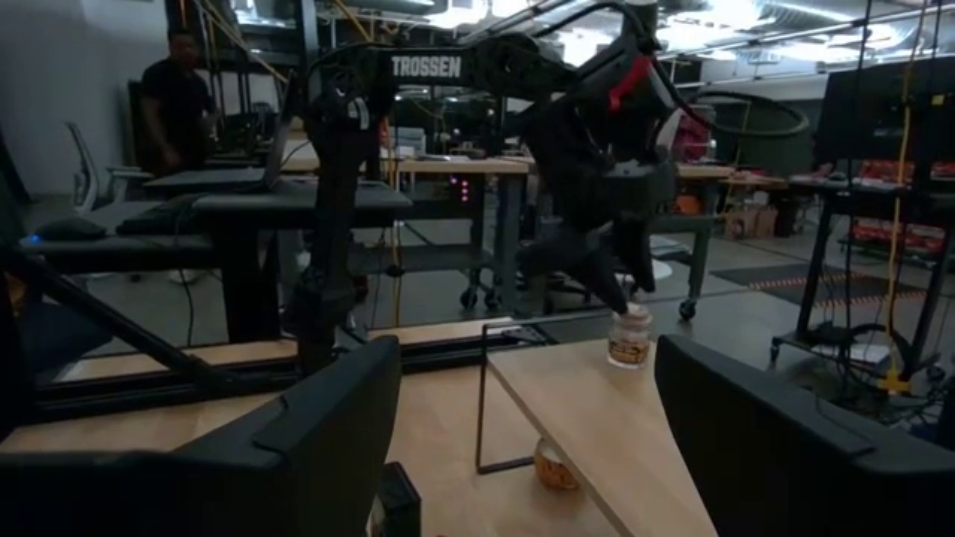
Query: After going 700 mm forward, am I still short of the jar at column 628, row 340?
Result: nope
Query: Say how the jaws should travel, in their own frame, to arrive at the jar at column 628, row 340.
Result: 140 mm to the right, 186 mm down, 347 mm forward
